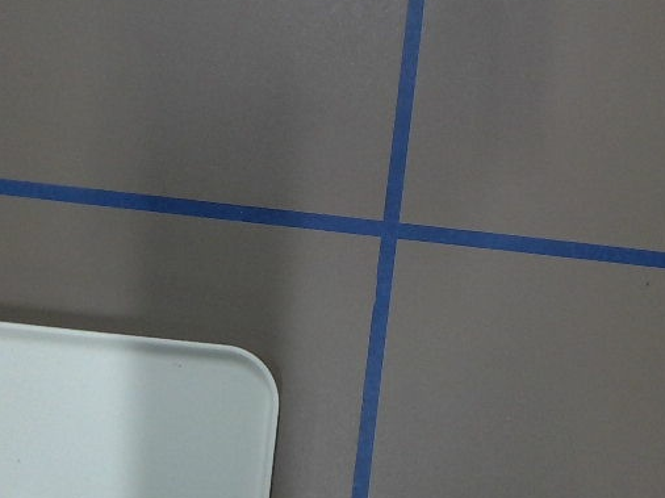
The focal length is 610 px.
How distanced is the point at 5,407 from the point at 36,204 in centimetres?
12.7

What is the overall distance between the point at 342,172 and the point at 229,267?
0.300 ft

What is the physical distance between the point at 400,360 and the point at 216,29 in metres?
0.235

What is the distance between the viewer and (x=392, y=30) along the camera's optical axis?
1.220ft

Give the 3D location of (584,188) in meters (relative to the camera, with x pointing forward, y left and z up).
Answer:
(0.371, -0.157, 0.038)

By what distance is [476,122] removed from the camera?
1.220 ft

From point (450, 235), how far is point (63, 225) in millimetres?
239

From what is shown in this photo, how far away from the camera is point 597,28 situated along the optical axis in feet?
1.207

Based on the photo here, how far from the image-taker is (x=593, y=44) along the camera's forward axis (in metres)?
0.368

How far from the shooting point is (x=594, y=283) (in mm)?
373

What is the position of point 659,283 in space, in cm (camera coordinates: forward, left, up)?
(37.2, -20.4, -2.1)

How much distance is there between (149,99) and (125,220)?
0.250 ft

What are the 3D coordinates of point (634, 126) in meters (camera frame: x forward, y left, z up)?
(0.369, -0.188, 0.076)

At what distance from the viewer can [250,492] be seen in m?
0.380

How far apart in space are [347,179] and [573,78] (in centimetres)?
15.4

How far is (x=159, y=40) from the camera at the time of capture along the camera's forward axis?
14.80 inches

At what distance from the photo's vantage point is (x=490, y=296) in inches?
14.78

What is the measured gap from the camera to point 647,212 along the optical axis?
371 millimetres
